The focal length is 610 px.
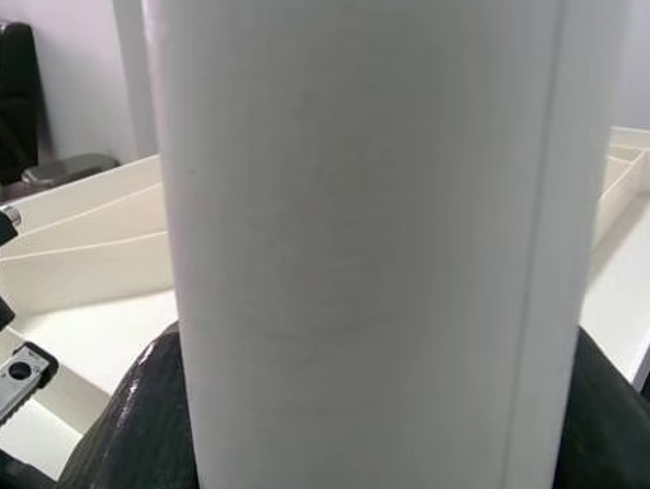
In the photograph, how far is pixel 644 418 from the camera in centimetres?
6.2

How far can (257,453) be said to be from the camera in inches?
2.12

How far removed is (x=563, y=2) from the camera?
50mm

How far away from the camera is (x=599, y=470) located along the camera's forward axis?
58mm

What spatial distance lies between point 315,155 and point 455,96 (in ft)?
0.041

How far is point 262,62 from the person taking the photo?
0.051m

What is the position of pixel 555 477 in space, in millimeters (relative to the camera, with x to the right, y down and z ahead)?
(23, 23, 61)

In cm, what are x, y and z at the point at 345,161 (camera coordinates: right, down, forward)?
(0.2, -0.7, 5.2)

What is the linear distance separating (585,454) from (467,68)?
1.49 inches

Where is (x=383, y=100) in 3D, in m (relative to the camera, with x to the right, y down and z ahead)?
(0.005, -0.012, 0.050)

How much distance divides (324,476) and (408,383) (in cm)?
1.1

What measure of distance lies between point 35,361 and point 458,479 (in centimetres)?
14.4

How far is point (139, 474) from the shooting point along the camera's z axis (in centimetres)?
5.6

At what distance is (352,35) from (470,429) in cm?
3.5

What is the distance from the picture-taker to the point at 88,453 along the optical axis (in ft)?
0.194

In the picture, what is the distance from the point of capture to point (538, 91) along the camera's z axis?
52 mm

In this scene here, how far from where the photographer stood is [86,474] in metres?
0.057
